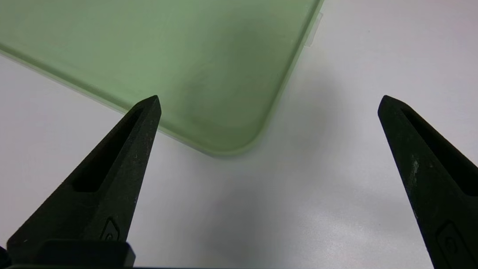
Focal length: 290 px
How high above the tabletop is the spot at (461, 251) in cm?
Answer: About 14.7 centimeters
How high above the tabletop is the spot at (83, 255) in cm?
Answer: About 17.1 centimeters
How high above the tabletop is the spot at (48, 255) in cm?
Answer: About 17.1 centimeters
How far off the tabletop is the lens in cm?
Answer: About 22.4 centimeters
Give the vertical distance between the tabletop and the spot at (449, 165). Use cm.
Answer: About 13.8 centimeters
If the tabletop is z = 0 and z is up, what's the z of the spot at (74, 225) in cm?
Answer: About 16.2 centimeters
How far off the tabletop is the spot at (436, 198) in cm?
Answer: About 13.8 centimeters
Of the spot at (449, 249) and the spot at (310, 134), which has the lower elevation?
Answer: The spot at (310, 134)
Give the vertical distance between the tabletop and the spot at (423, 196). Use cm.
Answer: About 13.2 centimeters
